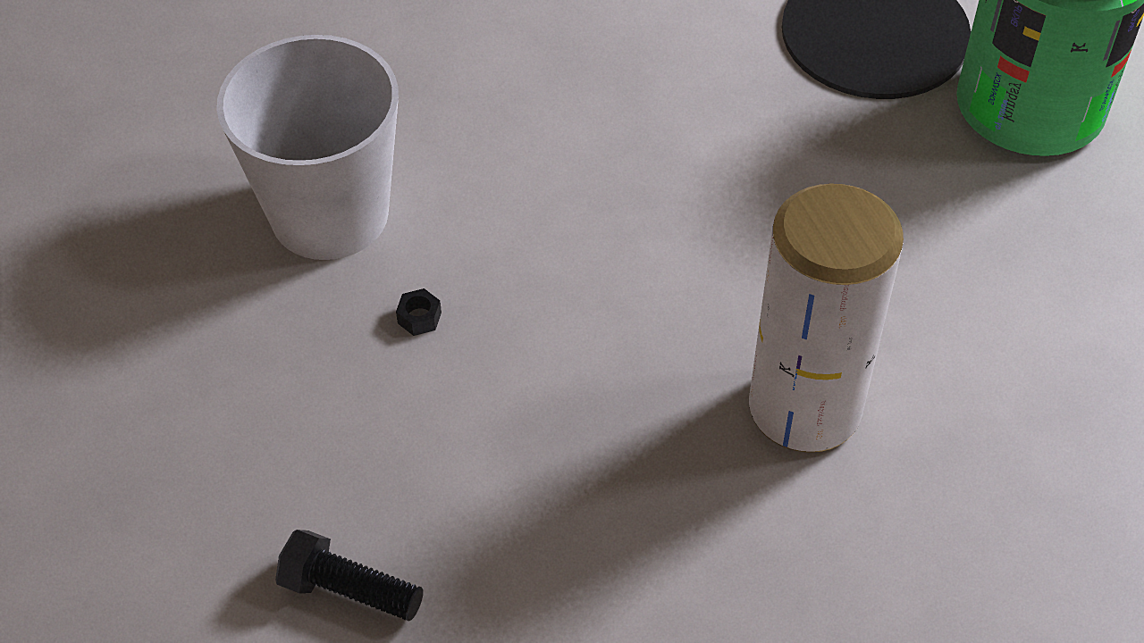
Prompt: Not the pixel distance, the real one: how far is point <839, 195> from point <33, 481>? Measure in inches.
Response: 15.2

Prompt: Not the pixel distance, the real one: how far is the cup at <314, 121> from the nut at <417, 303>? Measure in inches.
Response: 4.4

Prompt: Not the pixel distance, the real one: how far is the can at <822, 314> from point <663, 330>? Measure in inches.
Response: 5.6

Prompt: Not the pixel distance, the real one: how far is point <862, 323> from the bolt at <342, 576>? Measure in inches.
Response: 9.6

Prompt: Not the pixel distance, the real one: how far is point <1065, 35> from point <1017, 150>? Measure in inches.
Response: 3.3

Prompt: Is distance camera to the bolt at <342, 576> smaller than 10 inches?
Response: No

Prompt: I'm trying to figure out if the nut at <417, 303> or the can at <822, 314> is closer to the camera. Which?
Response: can

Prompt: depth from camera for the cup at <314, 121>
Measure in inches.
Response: 33.5

